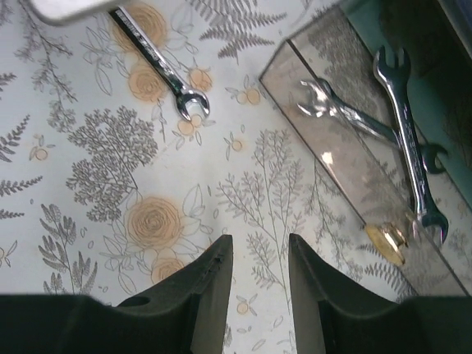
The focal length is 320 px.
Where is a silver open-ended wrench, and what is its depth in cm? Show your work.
Position in the image: (185, 94)
Edges: (110, 15), (190, 102)
Size in pixels = sqrt((190 - 110)^2 + (102 - 15)^2) = 118 px
True size: about 8.4 cm
Depth = focal length * true size / size in pixels = 320 * 8.4 / 118 = 22.8 cm
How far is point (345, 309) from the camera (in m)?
0.067
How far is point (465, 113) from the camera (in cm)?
31.5
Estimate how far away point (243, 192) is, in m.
0.262
